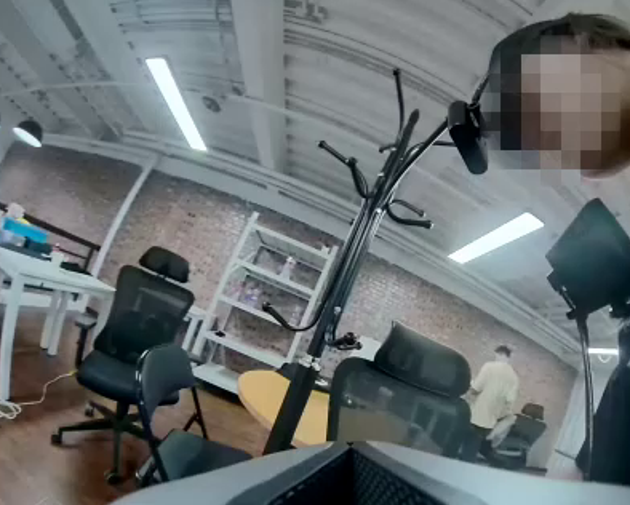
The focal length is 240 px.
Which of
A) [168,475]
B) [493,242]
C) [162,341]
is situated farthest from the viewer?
[493,242]

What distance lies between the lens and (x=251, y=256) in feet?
10.291

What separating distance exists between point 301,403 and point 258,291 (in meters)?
2.714

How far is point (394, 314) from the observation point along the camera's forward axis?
3.118 meters

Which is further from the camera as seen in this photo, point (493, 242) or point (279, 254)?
point (279, 254)

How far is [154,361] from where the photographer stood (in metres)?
0.676

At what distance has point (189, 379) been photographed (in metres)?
0.929

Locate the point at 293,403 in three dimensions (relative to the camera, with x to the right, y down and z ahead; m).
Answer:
(-0.049, 0.294, 0.412)

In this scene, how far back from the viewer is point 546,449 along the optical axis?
7.290 ft

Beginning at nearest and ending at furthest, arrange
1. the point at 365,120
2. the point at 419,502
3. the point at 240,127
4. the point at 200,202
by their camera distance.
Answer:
the point at 419,502, the point at 365,120, the point at 240,127, the point at 200,202

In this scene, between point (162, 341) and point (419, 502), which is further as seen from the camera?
point (162, 341)

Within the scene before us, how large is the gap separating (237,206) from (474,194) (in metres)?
2.993

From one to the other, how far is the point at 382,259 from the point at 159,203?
3.413m

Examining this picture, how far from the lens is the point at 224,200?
3.531 meters

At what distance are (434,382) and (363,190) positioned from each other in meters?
0.582

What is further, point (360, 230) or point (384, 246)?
point (384, 246)

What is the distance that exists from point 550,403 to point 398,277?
4.024 metres

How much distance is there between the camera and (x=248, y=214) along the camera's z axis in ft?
11.396

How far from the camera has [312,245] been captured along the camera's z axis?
334.7cm

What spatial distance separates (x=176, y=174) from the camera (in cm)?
360.9

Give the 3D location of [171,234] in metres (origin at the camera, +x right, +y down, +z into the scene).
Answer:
(-2.036, -0.340, 3.328)

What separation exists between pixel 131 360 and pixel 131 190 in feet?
10.856

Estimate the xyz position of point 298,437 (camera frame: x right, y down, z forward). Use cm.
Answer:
(-6.0, 51.1, 54.6)
